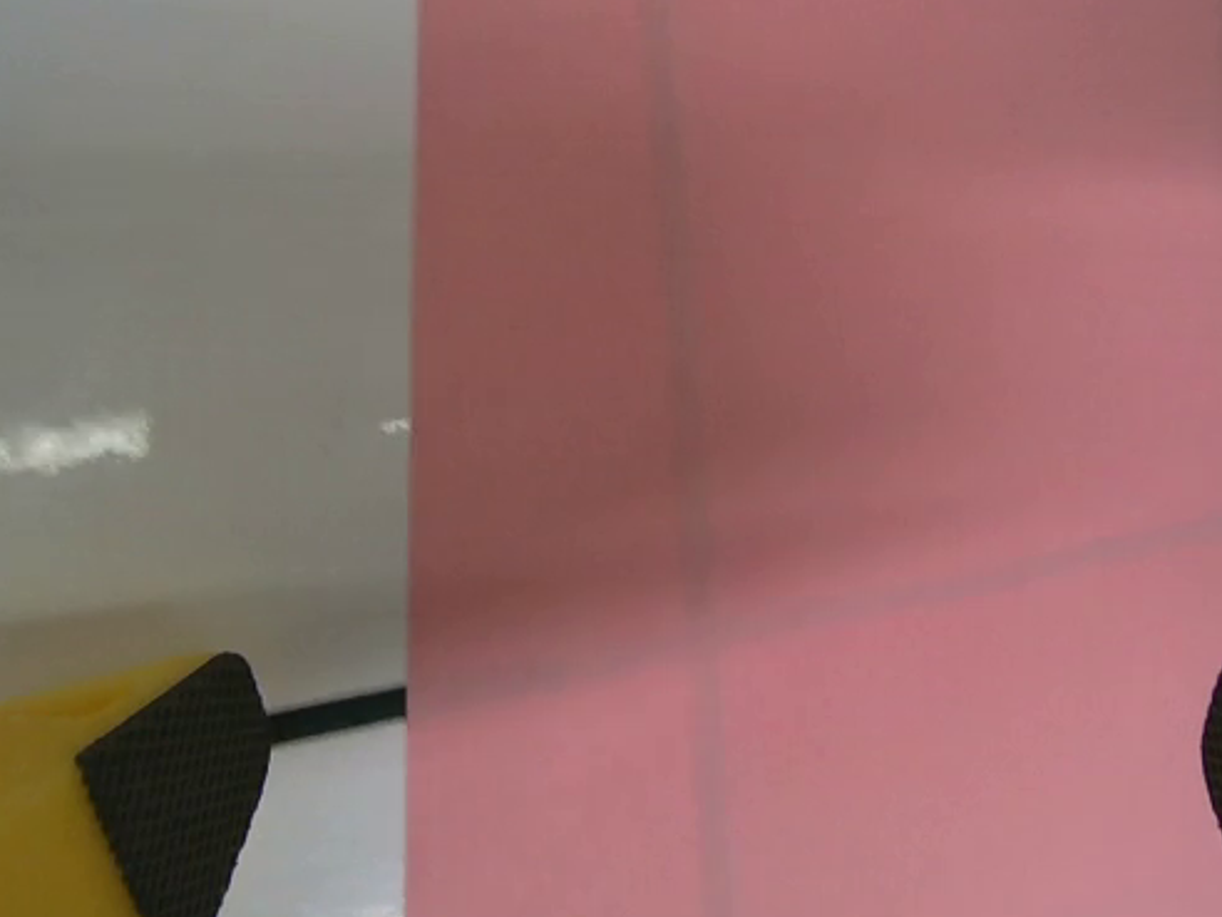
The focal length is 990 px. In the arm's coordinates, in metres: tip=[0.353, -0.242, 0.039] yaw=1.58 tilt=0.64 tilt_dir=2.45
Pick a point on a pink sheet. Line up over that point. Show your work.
Pink sheet: pixel (937, 187)
Going straight down, the gripper lands at: (630, 625)
Offset right in the picture ≈ 0.045 m
Offset up in the picture ≈ 0.057 m
Picture right, in the arm's axes = (cos(yaw), sin(yaw)) = (cos(1.58), sin(1.58)) = (-0.009, 1.000)
Picture up, in the arm's axes = (-sin(yaw), cos(yaw)) = (-1.000, -0.009)
Move = offset right × picture right + offset up × picture up = 0.045 × (-0.009, 1.000) + 0.057 × (-1.000, -0.009) = (-0.057, 0.044) m
Goal = tip + move = (0.353, -0.242) + (-0.057, 0.044) = (0.296, -0.198) m
Distance to move = √((-0.057)² + 0.044²) = 0.072 m
Lined up before the move (within 0.02 m)? 0.072 ≥ 0.02, so no
